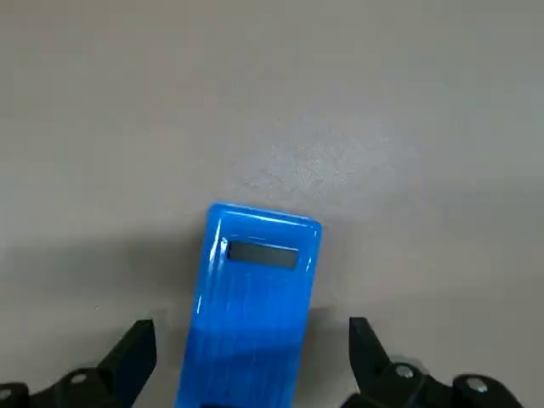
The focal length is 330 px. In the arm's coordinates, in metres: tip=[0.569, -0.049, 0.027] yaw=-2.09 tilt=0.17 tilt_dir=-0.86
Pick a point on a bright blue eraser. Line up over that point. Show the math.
Bright blue eraser: at (256, 297)
Spot straight below the gripper: (255, 320)
Error right in the picture ≈ 0.001 m
Error up in the picture ≈ 0.014 m
Picture right, in the arm's axes = (cos(yaw), sin(yaw)) = (cos(-2.09), sin(-2.09)) = (-0.496, -0.868)
Picture up, in the arm's axes = (-sin(yaw), cos(yaw)) = (0.868, -0.496)
Move = error right × picture right + error up × picture up = 0.001 × (-0.496, -0.868) + 0.014 × (0.868, -0.496) = (0.012, -0.008) m
Target = tip + move = (0.569, -0.049) + (0.012, -0.008) = (0.581, -0.057) m
Length of the move = √(0.012² + (-0.008)²) = 0.014 m
Lined up to begin with (within 0.02 m)? 0.014 < 0.02, so yes
